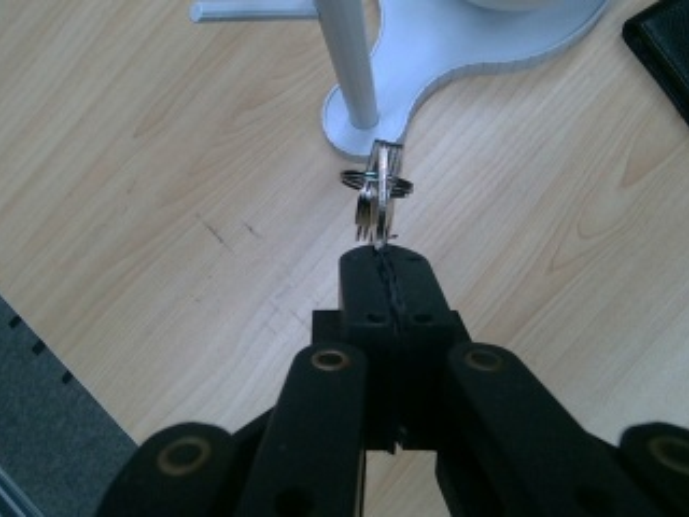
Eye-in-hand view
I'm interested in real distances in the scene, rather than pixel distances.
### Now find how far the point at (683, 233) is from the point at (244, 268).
~28.5cm

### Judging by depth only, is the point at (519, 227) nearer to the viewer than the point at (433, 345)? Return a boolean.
false

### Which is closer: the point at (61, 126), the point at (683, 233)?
the point at (683, 233)

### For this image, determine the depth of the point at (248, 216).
~33.0cm

